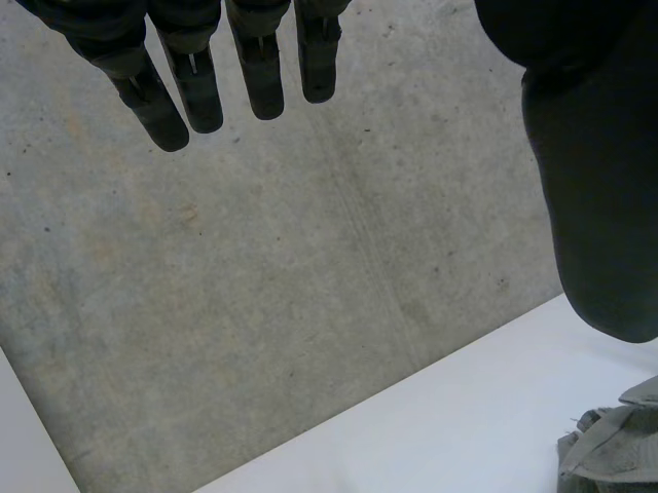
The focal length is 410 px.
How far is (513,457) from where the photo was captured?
1.457 ft

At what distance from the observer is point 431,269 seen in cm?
71.8

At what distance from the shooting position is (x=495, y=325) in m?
0.747

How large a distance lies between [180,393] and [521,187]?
69.8 cm

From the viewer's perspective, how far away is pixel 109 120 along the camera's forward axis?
1.970 feet

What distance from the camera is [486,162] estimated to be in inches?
28.85

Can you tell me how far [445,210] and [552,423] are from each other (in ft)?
1.234

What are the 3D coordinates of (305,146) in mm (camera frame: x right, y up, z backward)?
(-40, 171, -664)

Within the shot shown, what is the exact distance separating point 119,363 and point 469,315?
0.593 meters

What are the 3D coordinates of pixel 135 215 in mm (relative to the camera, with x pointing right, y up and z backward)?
(-298, 53, -614)

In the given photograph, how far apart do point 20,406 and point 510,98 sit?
0.929 meters

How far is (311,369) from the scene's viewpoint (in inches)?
26.73

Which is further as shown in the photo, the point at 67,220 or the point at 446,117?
the point at 446,117

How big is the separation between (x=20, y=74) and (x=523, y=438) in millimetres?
826

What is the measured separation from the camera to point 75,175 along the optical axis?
594mm

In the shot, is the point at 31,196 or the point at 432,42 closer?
the point at 31,196

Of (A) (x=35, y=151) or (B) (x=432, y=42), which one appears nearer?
(A) (x=35, y=151)

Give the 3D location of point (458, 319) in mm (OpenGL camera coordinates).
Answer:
(233, -128, -732)

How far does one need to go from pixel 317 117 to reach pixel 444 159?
0.237 m

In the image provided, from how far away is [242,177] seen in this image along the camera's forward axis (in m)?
0.645

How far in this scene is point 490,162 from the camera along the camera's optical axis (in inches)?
28.91
